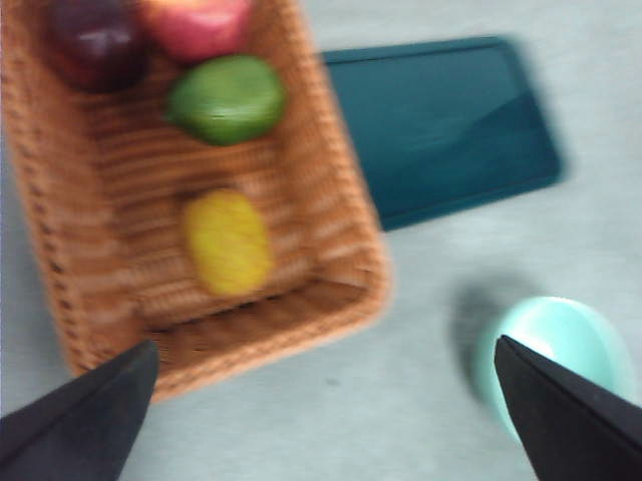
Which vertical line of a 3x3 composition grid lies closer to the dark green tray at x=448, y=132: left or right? right
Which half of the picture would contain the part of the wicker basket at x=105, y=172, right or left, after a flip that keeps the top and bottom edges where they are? right
